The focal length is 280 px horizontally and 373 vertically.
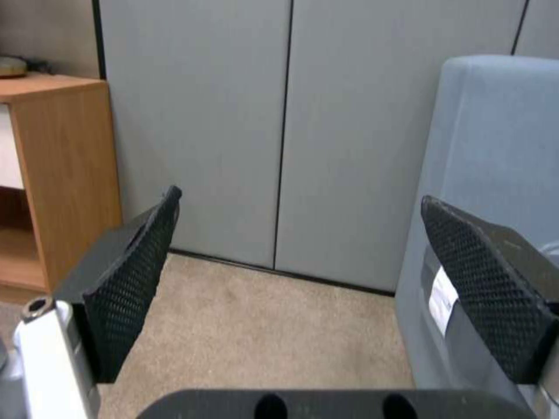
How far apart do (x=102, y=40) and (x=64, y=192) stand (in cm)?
35.8

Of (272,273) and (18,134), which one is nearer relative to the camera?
(18,134)

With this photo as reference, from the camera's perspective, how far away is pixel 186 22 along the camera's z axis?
0.790m

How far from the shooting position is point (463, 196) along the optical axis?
2.044 ft

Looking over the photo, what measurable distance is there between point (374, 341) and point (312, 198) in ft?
1.155

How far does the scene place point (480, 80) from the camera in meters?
0.574

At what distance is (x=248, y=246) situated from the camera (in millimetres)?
968

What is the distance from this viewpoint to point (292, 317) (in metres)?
0.822

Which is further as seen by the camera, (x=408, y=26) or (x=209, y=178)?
(x=209, y=178)

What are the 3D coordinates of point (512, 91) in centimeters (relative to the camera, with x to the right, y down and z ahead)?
(46.4, -18.2, 56.5)

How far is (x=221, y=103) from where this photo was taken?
0.842 m

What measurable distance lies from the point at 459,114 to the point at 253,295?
2.114 feet

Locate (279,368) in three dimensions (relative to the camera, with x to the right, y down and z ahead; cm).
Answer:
(-0.2, 28.1, 68.3)

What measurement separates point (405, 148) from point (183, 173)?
0.678 metres

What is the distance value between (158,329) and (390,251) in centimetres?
69.1

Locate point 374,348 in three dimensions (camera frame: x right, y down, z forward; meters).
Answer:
(0.250, 0.272, 0.756)

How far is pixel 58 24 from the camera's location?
83.2cm

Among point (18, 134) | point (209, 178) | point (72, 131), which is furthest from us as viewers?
point (209, 178)

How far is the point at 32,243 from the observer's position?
860 mm

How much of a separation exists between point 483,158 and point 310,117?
42.4 centimetres

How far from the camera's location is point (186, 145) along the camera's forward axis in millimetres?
893

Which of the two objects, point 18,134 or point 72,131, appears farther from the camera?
point 72,131

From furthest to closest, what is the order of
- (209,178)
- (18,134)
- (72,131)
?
1. (209,178)
2. (72,131)
3. (18,134)
